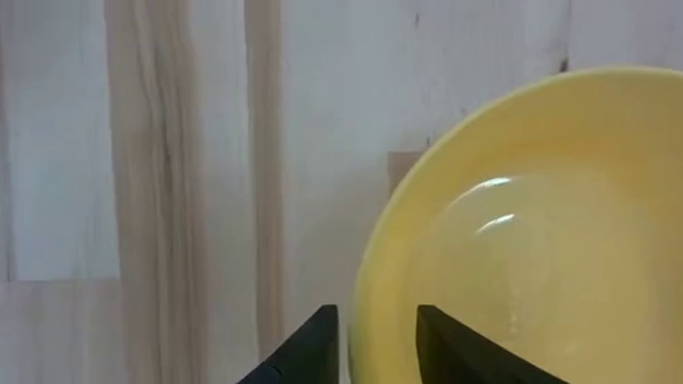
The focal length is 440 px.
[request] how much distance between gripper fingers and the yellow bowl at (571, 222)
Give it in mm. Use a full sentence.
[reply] The distance from the fingertips to the yellow bowl at (571, 222) is 72 mm.
